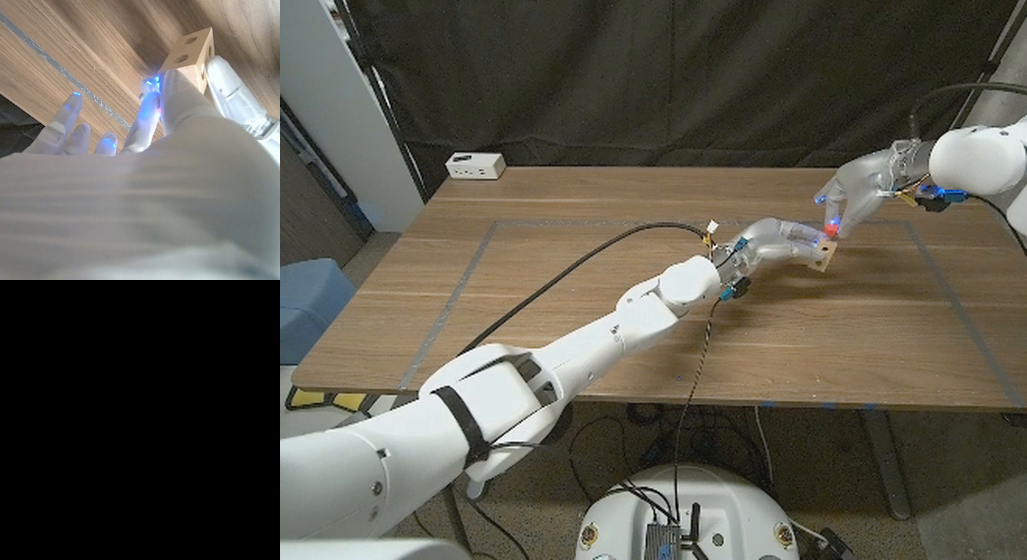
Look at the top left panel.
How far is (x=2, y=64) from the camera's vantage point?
37.1cm

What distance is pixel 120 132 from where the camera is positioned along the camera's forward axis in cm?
47.4

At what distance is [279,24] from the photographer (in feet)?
0.833

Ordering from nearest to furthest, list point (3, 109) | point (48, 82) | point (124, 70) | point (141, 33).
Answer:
1. point (141, 33)
2. point (124, 70)
3. point (48, 82)
4. point (3, 109)

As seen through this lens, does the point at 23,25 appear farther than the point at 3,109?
No

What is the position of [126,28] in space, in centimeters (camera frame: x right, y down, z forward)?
(-2.2, -15.9, 27.6)

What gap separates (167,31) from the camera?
0.273 m

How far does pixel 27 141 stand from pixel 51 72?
0.249 m

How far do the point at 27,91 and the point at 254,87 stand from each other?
1.611ft

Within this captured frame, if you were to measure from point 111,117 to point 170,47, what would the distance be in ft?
0.666

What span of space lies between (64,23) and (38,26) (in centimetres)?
5.8

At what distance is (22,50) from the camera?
331mm

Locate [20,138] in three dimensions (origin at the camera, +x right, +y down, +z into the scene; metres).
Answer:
(-0.371, -0.006, 0.476)

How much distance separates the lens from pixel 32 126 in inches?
19.96

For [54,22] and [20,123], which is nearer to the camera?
[54,22]

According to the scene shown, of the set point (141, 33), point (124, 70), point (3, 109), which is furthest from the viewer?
point (3, 109)

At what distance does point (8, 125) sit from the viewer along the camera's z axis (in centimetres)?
45.8

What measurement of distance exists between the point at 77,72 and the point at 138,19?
6.23 inches

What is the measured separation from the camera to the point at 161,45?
0.946 feet

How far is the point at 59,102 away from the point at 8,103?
196mm

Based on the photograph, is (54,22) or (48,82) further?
(48,82)

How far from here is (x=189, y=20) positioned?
260 millimetres

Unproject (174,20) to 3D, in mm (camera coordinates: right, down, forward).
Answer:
(44, -152, 260)
